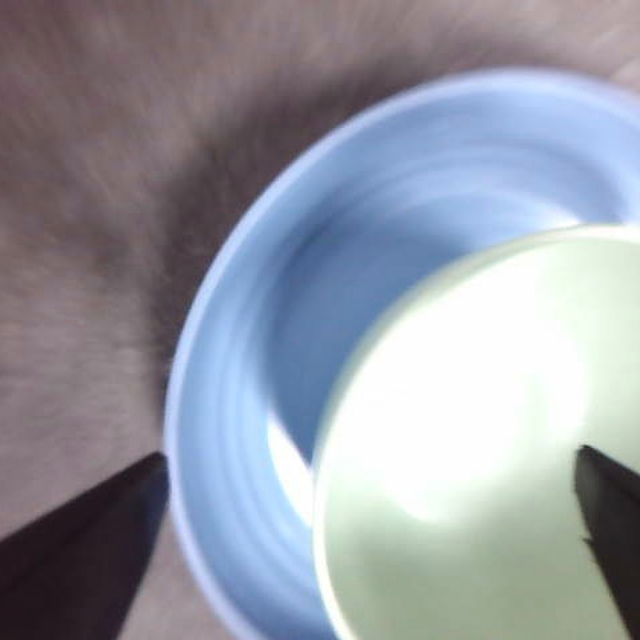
[INFO] approach-axis distance from fingertips to the bowl at pixel 523,454: 3.2 inches
[INFO] the bowl at pixel 523,454 L-R distance from jaws: right: 2.1 inches
